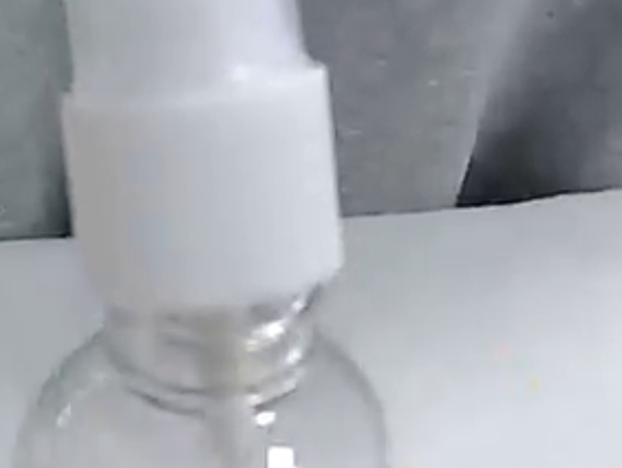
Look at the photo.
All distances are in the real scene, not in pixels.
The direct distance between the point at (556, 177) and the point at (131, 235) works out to 0.33 m.
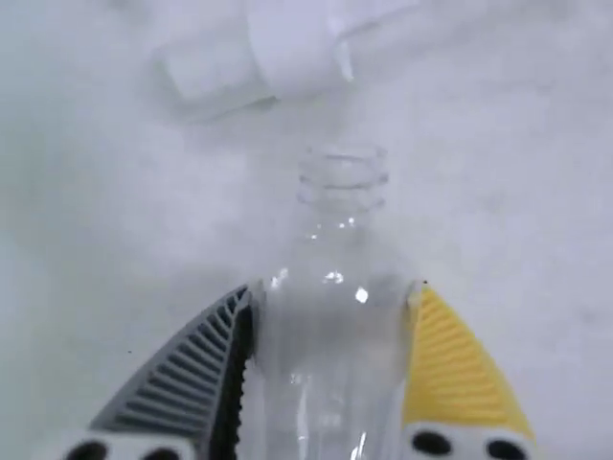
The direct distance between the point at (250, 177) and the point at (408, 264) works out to 0.05 m.
